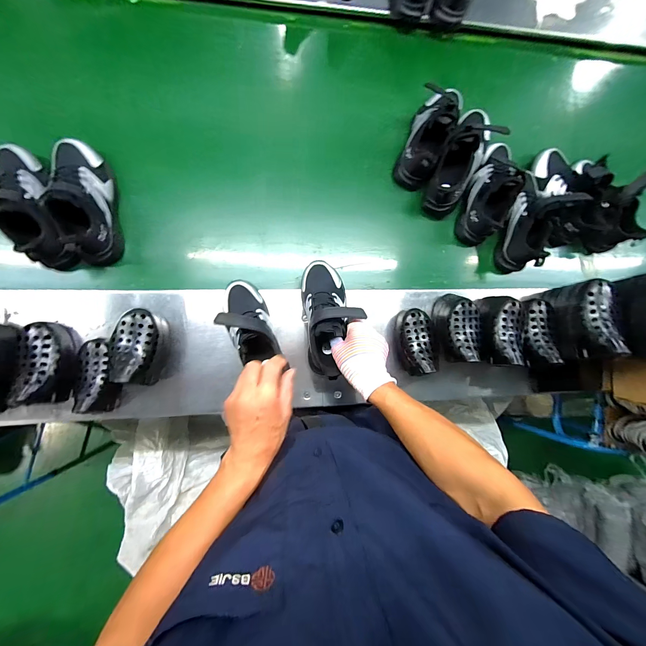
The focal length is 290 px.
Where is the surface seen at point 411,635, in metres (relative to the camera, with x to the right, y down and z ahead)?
(0.050, 0.178, 0.165)

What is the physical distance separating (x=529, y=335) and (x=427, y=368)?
0.221 m

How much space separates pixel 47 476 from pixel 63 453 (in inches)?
4.77

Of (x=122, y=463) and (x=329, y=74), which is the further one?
(x=122, y=463)

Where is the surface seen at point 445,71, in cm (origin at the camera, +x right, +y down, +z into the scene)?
(27.5, -56.4, 65.0)

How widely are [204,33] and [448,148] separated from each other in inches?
21.17

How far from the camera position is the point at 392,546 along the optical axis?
0.223 meters

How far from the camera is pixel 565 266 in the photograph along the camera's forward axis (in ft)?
2.356

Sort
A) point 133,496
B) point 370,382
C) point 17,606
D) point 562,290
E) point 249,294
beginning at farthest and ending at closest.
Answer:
point 17,606 → point 133,496 → point 562,290 → point 249,294 → point 370,382

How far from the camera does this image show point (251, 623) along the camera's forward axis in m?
0.193

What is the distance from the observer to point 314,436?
1.253 ft

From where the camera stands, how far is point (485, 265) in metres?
0.688

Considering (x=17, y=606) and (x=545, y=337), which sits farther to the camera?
(x=17, y=606)

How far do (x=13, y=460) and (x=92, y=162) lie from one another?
55.09 inches

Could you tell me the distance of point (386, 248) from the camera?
63.0cm

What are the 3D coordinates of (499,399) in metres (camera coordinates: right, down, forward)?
(0.619, 0.269, 1.018)

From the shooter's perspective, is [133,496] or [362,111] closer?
[362,111]

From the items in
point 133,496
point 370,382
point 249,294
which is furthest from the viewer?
point 133,496

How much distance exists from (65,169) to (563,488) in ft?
6.747

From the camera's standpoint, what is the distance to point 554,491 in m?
1.334

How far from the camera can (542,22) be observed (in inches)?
25.09

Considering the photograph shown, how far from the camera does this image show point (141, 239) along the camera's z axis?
0.575 m

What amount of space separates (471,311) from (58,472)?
1656 mm
